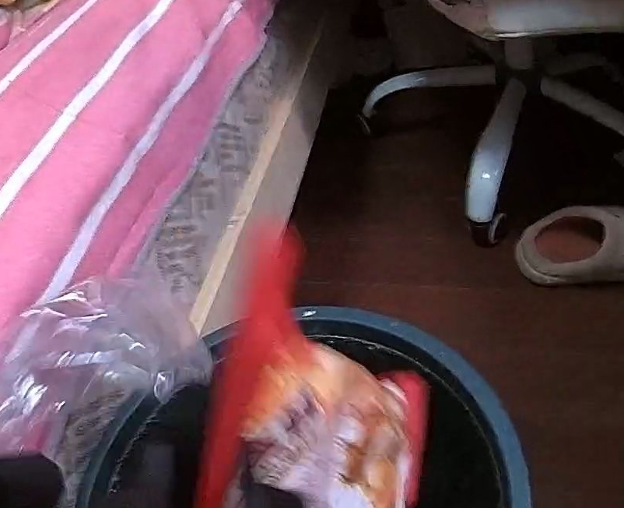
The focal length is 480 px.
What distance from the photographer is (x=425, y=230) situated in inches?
29.40

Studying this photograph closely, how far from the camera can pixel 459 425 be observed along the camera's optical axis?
0.27m

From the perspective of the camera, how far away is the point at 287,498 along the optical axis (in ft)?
0.32

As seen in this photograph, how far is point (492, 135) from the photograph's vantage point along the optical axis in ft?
2.20

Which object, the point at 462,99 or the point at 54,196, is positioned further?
the point at 462,99

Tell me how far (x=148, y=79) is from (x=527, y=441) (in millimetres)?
543

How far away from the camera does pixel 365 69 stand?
1.16 meters

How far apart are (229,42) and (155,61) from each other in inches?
4.73

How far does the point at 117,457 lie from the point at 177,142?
0.26m

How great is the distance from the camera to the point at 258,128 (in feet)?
1.81

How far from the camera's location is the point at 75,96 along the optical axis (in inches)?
13.01

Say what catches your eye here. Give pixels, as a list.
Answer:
- red snack wrapper (298, 464)

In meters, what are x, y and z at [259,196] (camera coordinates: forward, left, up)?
(0.523, 0.056, 0.063)

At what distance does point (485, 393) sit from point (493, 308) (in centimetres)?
41.1

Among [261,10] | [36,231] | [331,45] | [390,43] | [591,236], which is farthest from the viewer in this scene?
[390,43]

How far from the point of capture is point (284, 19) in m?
0.65

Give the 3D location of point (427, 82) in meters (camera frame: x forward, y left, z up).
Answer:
(0.825, -0.221, 0.314)

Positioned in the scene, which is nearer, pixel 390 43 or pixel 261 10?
pixel 261 10
